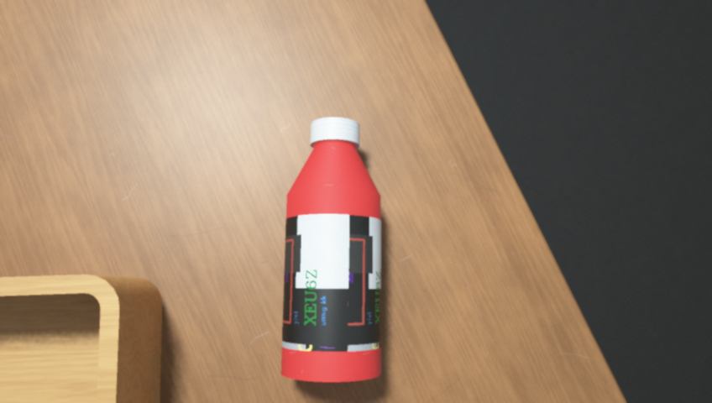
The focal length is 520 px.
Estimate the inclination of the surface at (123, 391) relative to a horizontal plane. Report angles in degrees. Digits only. 90
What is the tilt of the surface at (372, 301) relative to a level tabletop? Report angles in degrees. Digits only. 52
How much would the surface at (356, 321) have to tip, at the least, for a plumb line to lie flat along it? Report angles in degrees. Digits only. 63
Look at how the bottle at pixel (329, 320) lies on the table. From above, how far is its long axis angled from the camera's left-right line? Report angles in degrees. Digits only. 89
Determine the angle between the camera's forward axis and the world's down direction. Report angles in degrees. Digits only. 10
